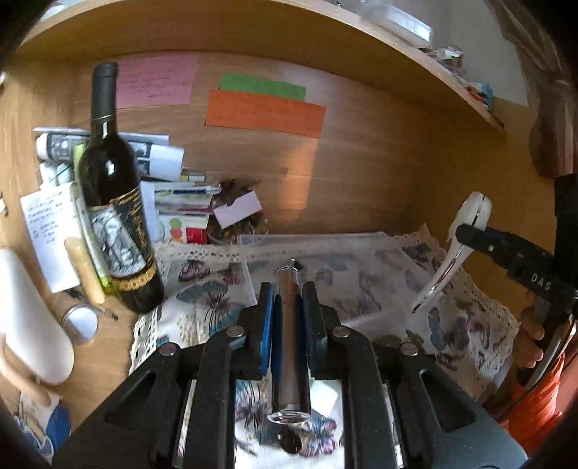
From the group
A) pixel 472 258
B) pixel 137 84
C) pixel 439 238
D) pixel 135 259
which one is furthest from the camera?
pixel 439 238

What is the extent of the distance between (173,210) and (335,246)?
0.303 metres

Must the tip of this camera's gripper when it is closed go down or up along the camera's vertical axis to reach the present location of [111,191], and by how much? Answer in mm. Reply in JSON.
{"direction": "up", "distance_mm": 73}

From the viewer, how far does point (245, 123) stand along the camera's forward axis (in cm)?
32.7

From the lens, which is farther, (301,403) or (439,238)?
(439,238)

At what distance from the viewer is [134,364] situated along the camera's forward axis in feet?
0.547

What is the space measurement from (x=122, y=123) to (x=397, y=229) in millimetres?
687

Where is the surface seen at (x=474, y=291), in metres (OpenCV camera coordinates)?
(0.405, 0.129, 0.348)

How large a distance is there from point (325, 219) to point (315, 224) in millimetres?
26

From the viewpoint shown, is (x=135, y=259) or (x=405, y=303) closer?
(x=135, y=259)

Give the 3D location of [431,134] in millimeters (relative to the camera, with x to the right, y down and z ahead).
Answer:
(363, -251, 441)

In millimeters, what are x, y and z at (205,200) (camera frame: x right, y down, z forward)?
(-106, -41, 262)

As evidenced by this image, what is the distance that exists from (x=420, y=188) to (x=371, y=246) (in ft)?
0.732

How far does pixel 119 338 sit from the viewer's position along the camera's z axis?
19.0 centimetres

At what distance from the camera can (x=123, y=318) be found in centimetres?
21.5

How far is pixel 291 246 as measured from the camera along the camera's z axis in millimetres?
382

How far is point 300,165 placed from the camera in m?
0.400

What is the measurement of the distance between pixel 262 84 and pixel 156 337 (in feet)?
1.272

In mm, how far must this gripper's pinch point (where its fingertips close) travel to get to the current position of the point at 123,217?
169

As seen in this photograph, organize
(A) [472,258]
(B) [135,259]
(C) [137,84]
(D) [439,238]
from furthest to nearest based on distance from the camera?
(D) [439,238], (A) [472,258], (C) [137,84], (B) [135,259]

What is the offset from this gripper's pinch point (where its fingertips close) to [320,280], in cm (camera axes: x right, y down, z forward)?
(5.0, 4.0, 21.7)

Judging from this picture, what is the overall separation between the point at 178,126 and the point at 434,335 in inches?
20.63

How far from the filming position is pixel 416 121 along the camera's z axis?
16.14 inches

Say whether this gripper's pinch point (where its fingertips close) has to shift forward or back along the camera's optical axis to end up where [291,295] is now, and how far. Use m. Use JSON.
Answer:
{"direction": "back", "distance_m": 0.018}

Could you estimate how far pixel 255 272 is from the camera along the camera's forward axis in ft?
1.097

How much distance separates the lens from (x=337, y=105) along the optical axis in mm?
353

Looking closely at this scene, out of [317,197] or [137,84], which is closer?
[137,84]
